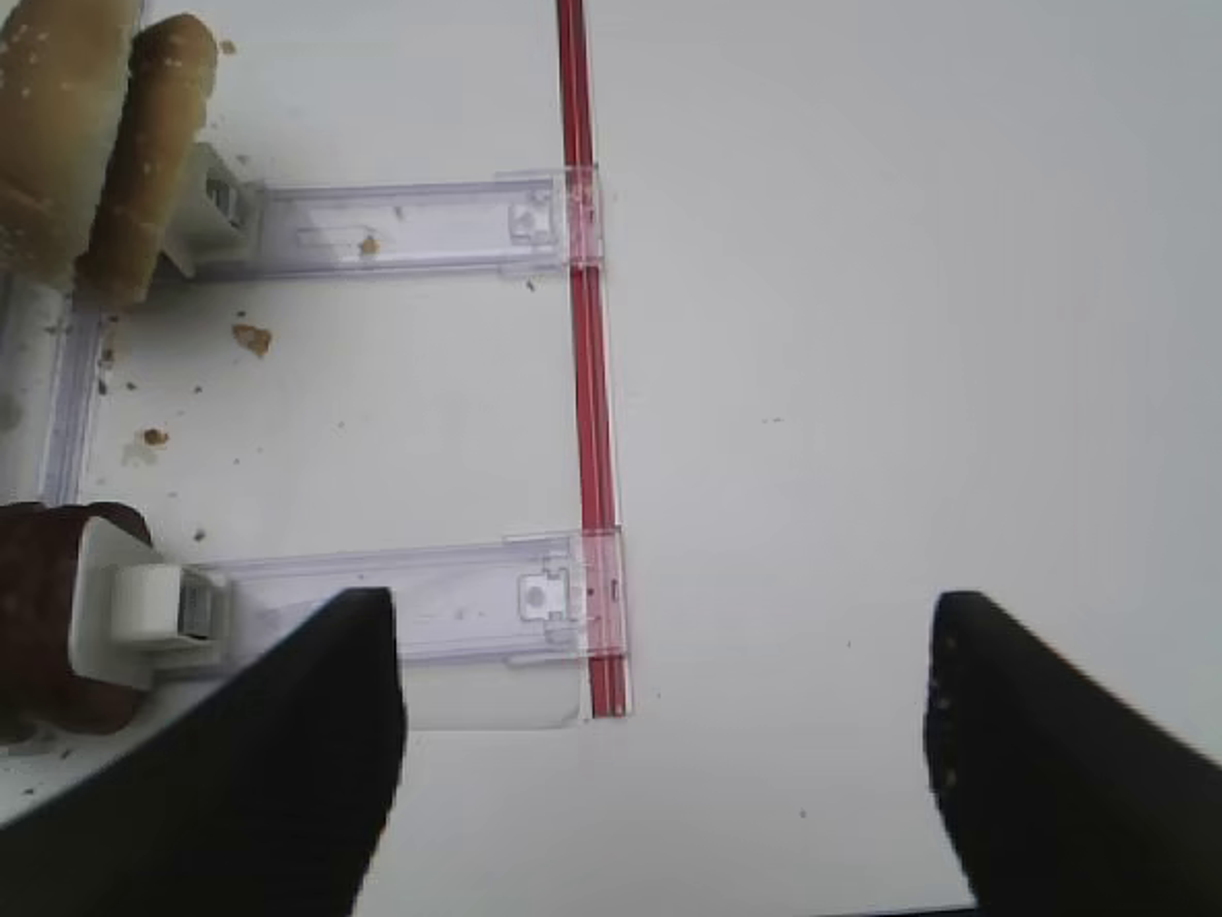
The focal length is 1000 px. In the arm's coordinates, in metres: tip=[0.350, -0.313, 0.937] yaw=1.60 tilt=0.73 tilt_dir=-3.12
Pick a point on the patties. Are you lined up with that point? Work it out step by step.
Patties: at (42, 618)
Spot straight below the gripper: (651, 724)
Gap right in the image ≈ -0.147 m
Gap up in the image ≈ 0.021 m
Image right, in the arm's axes = (cos(yaw), sin(yaw)) = (cos(1.60), sin(1.60)) = (-0.029, 1.000)
Image up, in the arm's axes = (-sin(yaw), cos(yaw)) = (-1.000, -0.029)
Move = gap right × image right + gap up × image up = -0.147 × (-0.029, 1.000) + 0.021 × (-1.000, -0.029) = (-0.017, -0.148) m
Goal = tip + move = (0.350, -0.313) + (-0.017, -0.148) = (0.333, -0.461) m
Length of the move = √((-0.017)² + (-0.148)²) = 0.149 m
Lined up (within 0.02 m)? 0.149 ≥ 0.02, so no
